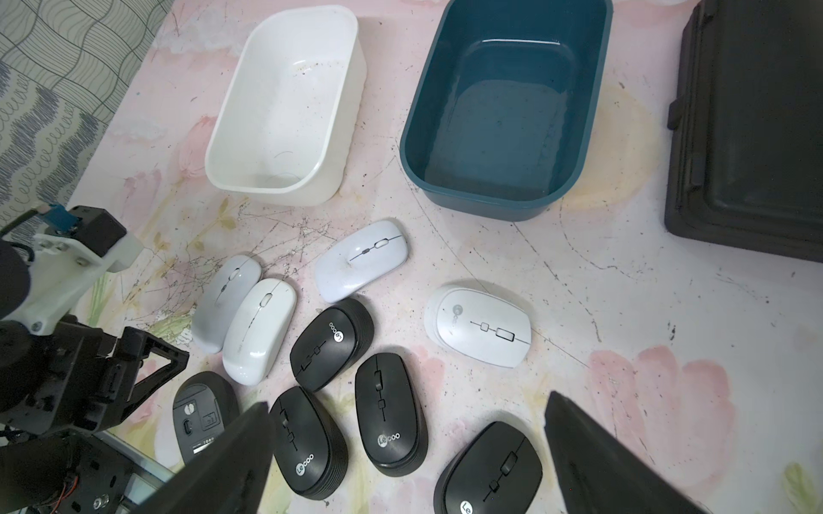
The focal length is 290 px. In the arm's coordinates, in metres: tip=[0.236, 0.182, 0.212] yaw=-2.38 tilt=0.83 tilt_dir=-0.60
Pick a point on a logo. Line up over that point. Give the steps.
Logo: at (457, 310)
Going straight down, the gripper lands at: (452, 380)
Offset right in the picture ≈ 0.009 m
Offset up in the picture ≈ 0.058 m
Picture right, in the arm's axes = (cos(yaw), sin(yaw)) = (cos(-2.38), sin(-2.38)) = (-0.724, -0.690)
Picture up, in the arm's axes = (-sin(yaw), cos(yaw)) = (0.690, -0.724)
Move = offset right × picture right + offset up × picture up = 0.009 × (-0.724, -0.690) + 0.058 × (0.690, -0.724) = (0.034, -0.048) m
Target = tip + move = (0.236, 0.182) + (0.034, -0.048) = (0.270, 0.134) m
Length of the move = √(0.034² + (-0.048)²) = 0.059 m
Already lined up (within 0.02 m)? 0.059 ≥ 0.02, so no
